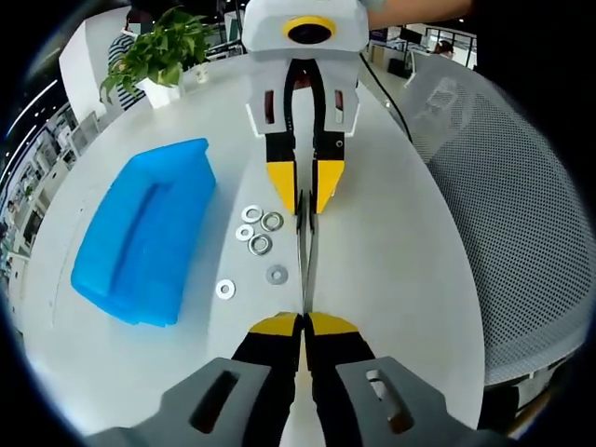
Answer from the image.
Operator: Which of these two is further from the camera: the spot at pixel (416, 251), the spot at pixel (440, 151)?
Robot: spot at pixel (440, 151)
Operator: how far is the tweezers located at (304, 250) from the spot at pixel (373, 251) in real life
Report lengths in inches.
Robot: 2.2
Operator: By what amount is the tweezers located at (304, 250) deeper than the spot at pixel (304, 355) (inches)?
Robot: 1.5
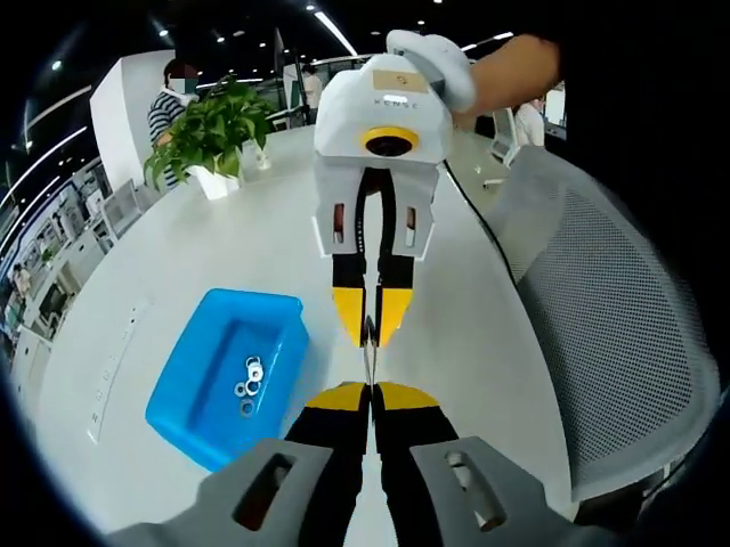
Operator: Which of these two is further from the camera: the spot at pixel (561, 198), the spot at pixel (396, 71)?
Robot: spot at pixel (561, 198)
Operator: how far is the spot at pixel (308, 254) from the spot at pixel (467, 229) in real life
Report lengths in inches.
Robot: 9.7
